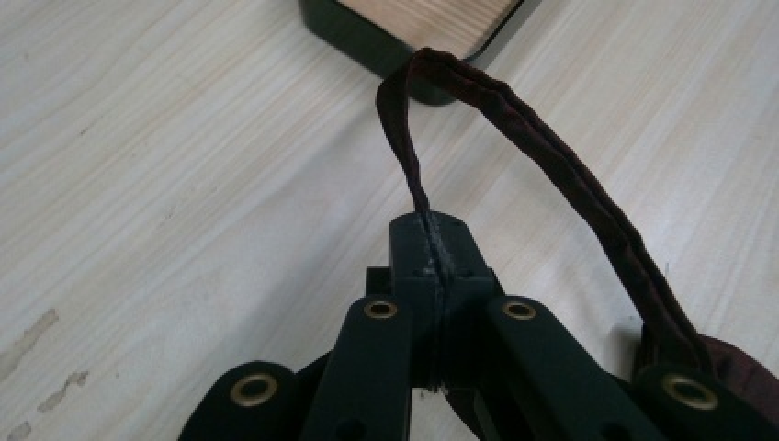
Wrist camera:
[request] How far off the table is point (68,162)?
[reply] 0.0 centimeters.
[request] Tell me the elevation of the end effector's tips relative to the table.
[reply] 5.1 centimeters.
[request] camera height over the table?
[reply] 16.1 centimeters.
